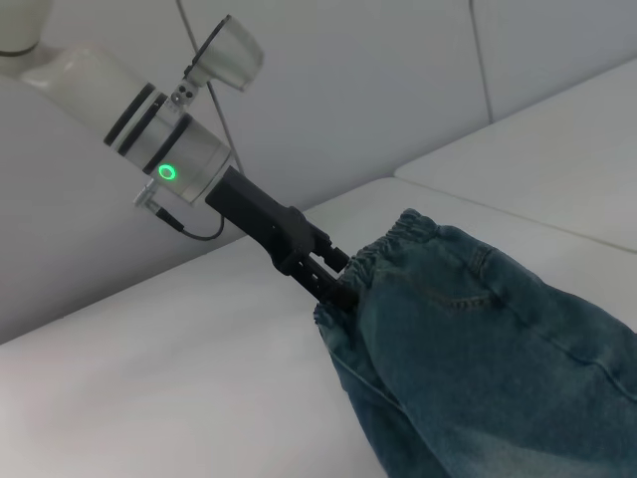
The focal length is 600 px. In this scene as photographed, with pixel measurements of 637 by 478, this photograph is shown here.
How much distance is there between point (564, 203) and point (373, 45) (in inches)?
13.93

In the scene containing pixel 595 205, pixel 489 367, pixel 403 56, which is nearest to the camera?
pixel 489 367

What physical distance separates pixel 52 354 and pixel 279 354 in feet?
0.969

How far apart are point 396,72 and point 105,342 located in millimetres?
524

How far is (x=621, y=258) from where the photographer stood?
50.5 cm

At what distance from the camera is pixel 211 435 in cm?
45.4

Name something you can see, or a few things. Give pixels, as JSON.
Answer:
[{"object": "waist", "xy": [399, 240]}]

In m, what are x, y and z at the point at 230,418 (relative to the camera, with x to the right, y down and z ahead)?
(-0.073, 0.137, 0.465)

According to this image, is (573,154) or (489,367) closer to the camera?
(489,367)

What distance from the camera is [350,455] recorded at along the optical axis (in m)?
0.391

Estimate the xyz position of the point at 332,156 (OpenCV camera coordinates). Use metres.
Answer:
(0.011, -0.120, 0.859)

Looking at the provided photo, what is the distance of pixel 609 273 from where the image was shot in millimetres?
489

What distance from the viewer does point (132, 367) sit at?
58.5cm

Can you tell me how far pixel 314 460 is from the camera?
0.398 m

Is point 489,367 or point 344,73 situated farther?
point 344,73

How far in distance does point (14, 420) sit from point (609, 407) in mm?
500

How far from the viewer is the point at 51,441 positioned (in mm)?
511

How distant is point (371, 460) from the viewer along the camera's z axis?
0.382 metres
